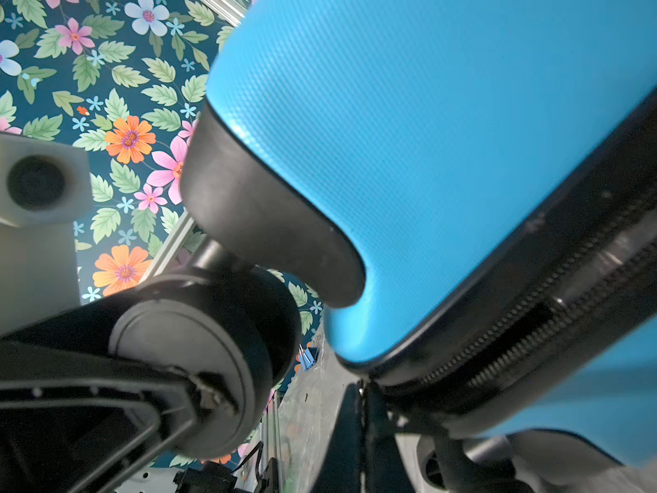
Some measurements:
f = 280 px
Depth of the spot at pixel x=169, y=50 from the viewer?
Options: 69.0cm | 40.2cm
69.0cm
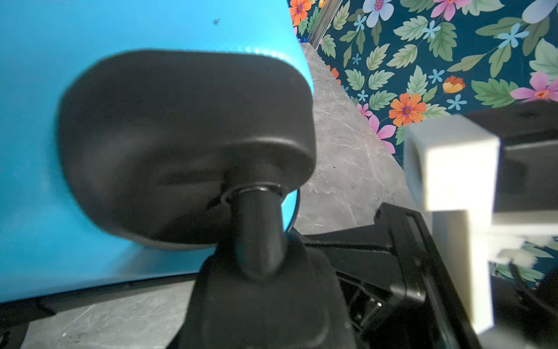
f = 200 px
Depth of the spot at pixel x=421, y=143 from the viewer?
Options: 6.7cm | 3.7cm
6.7cm
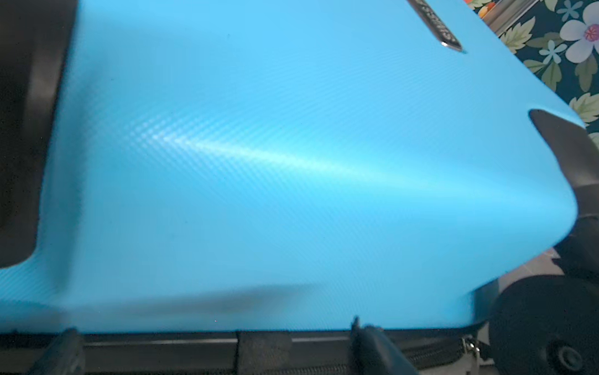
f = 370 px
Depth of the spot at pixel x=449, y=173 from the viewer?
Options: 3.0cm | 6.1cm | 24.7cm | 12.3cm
12.3cm
